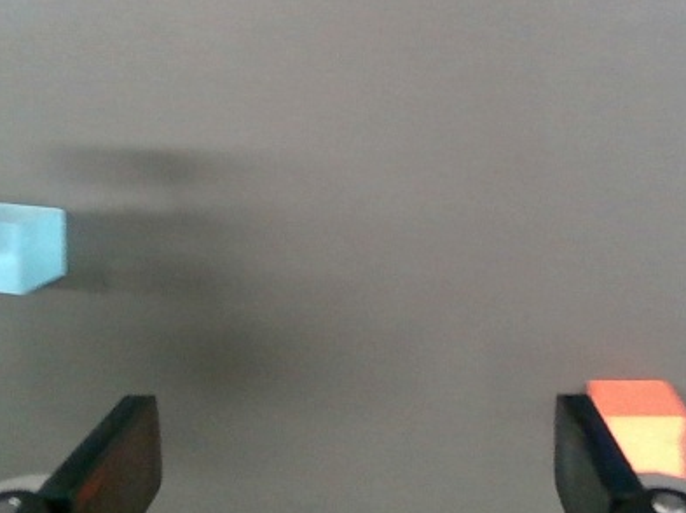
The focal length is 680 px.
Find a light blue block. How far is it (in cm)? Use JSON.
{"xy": [18, 255], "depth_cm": 53.6}
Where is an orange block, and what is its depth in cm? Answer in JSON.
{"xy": [646, 414], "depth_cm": 51.0}
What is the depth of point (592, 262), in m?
0.551
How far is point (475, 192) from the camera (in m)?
0.550
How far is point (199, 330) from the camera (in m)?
0.592
